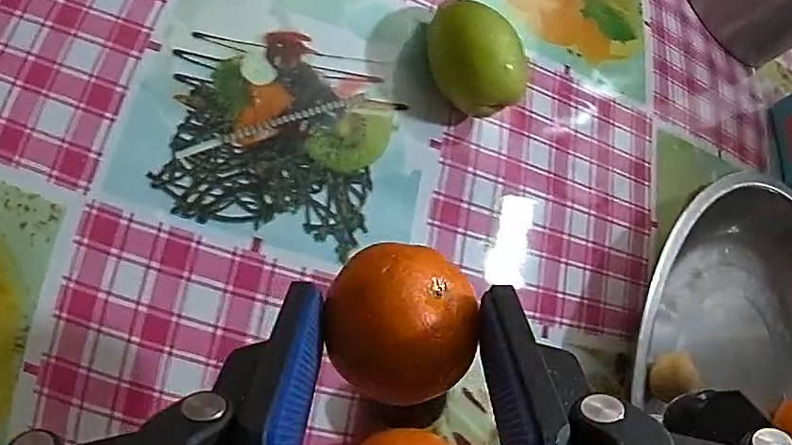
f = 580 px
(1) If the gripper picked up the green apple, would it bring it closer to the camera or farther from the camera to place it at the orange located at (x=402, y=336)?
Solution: Closer
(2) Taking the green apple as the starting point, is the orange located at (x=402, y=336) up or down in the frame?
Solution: Down
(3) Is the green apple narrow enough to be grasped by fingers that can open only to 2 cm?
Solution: No
